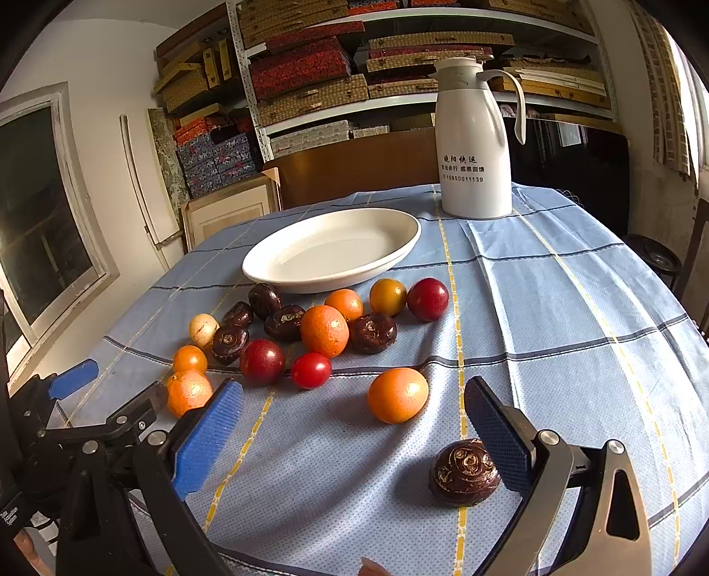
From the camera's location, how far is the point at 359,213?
0.483 m

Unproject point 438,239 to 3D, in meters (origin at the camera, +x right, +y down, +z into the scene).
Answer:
(0.126, -0.073, 0.397)

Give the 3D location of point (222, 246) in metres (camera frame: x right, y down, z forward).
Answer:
(-0.318, -0.104, 0.609)

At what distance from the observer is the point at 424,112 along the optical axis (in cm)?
111.9

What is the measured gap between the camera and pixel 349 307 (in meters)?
0.250

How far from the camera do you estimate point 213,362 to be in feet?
0.855

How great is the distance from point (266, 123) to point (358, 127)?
1.492 feet

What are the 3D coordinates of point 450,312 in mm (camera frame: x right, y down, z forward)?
(92, 23, 253)

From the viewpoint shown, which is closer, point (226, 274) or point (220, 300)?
point (220, 300)

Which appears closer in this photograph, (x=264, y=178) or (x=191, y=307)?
(x=191, y=307)

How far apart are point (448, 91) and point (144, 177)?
1.533m

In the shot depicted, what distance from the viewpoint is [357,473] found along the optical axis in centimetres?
14.2

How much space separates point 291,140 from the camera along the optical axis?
1213 millimetres

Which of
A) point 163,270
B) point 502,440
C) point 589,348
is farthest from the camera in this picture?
point 163,270

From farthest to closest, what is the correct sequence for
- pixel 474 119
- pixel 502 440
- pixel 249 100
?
pixel 249 100 > pixel 474 119 > pixel 502 440

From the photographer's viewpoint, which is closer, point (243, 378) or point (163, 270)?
point (243, 378)

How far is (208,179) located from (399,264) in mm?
1523

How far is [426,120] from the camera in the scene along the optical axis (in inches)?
42.92

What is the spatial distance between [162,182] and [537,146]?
194.8 cm

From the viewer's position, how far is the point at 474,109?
1.160 feet

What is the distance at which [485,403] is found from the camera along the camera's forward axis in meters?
0.088

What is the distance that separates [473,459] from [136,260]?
158.3 cm

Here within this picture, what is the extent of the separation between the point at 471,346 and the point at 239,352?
0.715ft
